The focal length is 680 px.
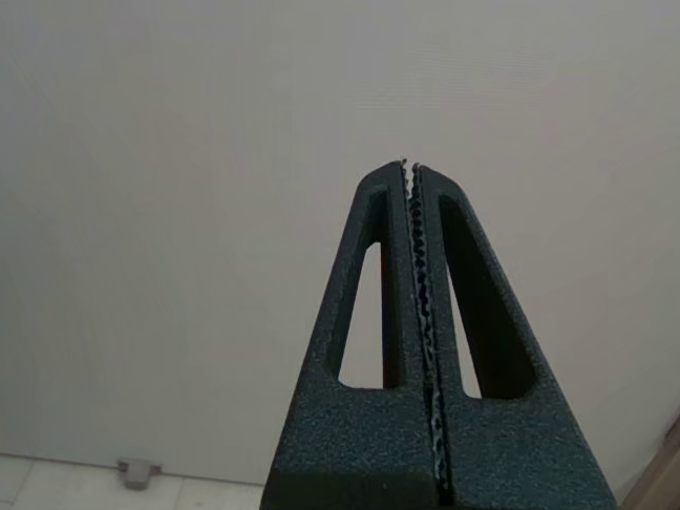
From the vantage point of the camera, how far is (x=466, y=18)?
1.546 feet

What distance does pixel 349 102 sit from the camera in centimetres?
51.8

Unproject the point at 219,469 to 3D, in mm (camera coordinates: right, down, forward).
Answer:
(-151, 265, 858)

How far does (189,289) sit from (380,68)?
288mm

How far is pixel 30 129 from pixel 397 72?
0.299m

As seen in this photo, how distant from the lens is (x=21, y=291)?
66.6 cm

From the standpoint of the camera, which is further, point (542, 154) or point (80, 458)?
point (80, 458)

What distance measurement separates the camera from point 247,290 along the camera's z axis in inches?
25.52

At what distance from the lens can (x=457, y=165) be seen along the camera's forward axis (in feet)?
1.800

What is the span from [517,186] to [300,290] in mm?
221

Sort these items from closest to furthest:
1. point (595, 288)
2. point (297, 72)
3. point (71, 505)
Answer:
point (297, 72) < point (595, 288) < point (71, 505)

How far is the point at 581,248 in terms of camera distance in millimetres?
597

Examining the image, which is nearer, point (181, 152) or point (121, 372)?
point (181, 152)

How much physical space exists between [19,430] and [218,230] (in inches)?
16.27

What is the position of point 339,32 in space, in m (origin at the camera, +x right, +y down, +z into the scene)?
(-0.001, -0.161, 0.482)

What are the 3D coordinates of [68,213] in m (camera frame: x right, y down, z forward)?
(-0.241, -0.037, 0.601)

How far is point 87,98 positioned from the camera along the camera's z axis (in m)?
0.526

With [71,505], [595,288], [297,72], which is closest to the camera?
[297,72]

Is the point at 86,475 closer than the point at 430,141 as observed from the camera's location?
No

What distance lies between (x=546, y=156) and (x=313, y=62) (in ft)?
0.654

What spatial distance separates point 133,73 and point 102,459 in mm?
529

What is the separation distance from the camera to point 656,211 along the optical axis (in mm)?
568

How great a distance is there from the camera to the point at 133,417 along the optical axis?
2.587 ft
